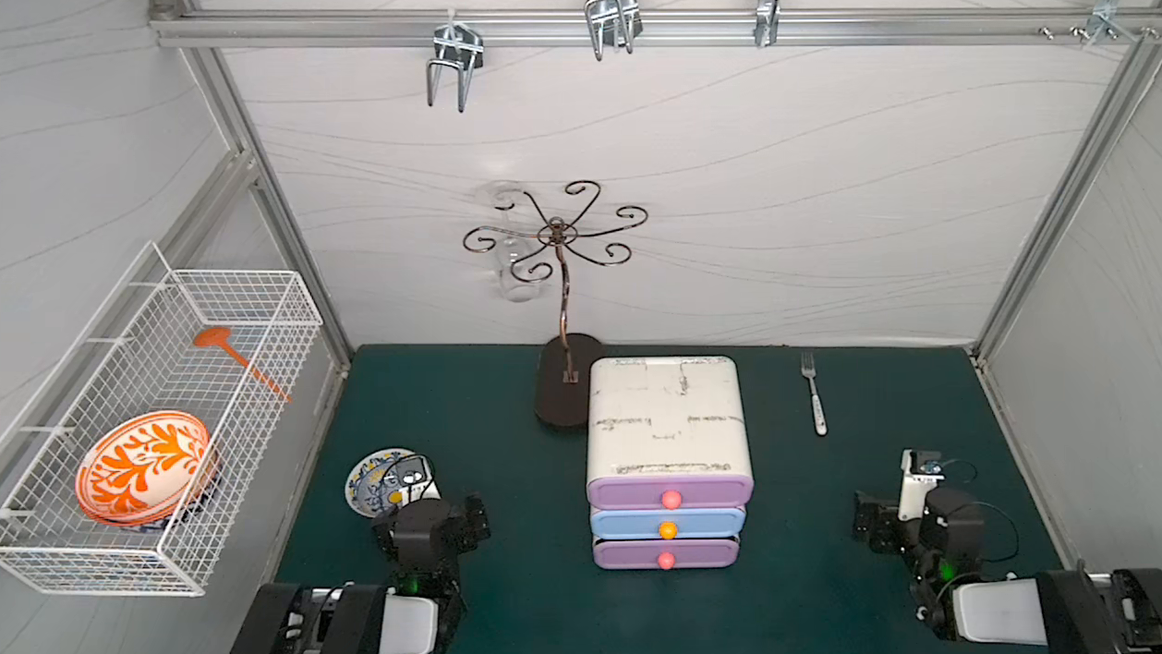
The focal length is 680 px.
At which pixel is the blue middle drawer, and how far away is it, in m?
(605, 524), 0.868 m
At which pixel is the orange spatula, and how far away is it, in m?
(211, 337), 0.795 m
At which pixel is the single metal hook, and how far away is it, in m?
(768, 22), 0.800 m
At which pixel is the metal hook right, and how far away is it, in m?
(1102, 18), 0.784 m
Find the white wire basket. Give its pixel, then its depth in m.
(136, 460), 0.648 m
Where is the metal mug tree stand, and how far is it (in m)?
(569, 368), 1.144 m
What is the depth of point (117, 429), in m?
0.633
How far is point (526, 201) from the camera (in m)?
0.984
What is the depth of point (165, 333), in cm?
75.8
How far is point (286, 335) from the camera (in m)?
0.743
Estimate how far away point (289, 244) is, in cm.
104.2
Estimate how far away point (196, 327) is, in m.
0.805
